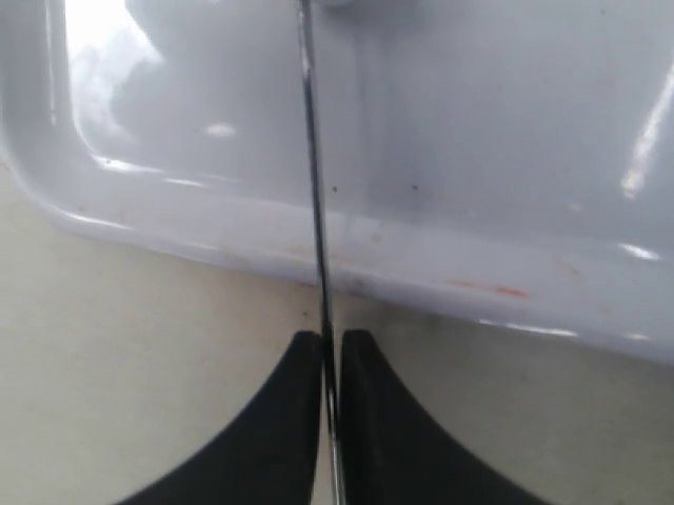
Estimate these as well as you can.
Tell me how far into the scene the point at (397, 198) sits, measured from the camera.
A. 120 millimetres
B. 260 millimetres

A

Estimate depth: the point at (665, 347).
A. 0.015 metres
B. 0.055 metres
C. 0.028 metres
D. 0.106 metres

D

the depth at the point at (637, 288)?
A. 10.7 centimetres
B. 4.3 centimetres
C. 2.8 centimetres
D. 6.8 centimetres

A

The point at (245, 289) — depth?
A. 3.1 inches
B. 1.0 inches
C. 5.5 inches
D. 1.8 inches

C

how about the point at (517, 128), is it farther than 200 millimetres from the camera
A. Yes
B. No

B

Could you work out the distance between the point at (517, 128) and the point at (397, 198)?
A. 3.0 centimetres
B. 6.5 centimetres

A

